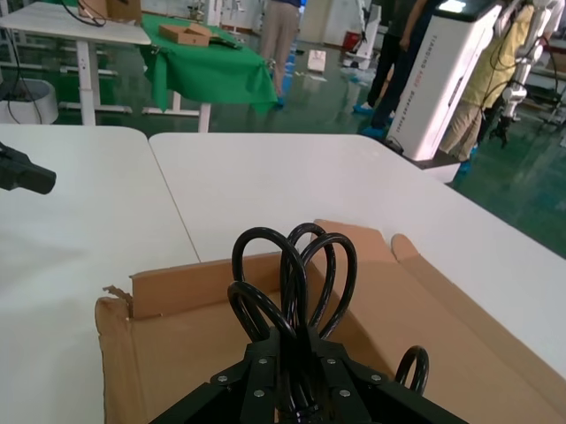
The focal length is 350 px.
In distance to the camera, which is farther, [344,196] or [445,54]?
[445,54]

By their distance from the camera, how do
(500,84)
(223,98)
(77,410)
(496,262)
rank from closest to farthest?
(77,410) < (496,262) < (223,98) < (500,84)

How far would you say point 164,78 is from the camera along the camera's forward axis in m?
1.67

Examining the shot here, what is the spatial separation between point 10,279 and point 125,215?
149mm

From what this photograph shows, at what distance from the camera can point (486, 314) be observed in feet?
1.44

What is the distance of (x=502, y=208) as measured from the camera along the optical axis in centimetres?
247.1

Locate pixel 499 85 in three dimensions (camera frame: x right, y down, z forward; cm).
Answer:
(130.3, -78.1, 208.0)

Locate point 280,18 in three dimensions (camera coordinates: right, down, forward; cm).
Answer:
(-3.7, -185.7, 327.6)

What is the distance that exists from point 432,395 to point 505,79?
7.733ft

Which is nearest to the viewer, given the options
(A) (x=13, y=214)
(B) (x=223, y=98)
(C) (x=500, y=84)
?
(A) (x=13, y=214)

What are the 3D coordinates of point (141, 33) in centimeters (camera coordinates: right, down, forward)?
(-73.7, -93.4, 177.1)

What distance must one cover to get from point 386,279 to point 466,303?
116mm

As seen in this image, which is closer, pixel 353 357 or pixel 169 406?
pixel 169 406

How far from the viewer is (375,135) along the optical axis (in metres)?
3.00

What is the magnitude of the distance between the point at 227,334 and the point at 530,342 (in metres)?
0.37

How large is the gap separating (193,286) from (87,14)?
207.8 cm

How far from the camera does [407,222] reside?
0.62 meters

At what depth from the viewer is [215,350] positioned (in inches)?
12.42

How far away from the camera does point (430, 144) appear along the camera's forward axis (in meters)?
2.16

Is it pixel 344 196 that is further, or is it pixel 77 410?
pixel 344 196

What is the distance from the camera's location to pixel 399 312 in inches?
14.59

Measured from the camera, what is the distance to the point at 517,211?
8.203 feet

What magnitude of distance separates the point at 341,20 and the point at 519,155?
11.487 feet
